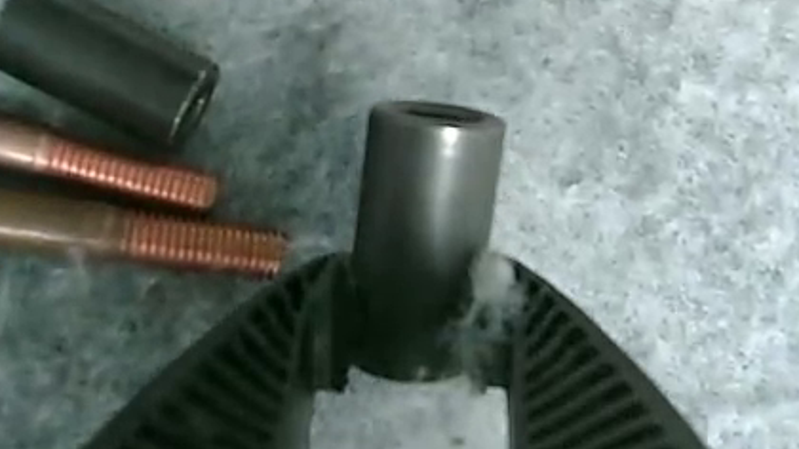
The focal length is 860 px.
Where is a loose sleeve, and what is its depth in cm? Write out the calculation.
Pixel: (105, 59)
Edges: (78, 107), (125, 16)
Size in the image = sqrt((125 - 78)^2 + (107 - 16)^2) = 102 px
Actual size ≈ 1.7 cm
Distance from the camera = focal length * actual size / size in the image = 860 * 1.7 / 102 = 14.3 cm
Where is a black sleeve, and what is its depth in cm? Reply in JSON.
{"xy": [428, 210], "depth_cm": 11.2}
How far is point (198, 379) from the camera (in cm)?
9.5
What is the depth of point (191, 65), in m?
0.144
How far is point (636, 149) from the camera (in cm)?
17.5
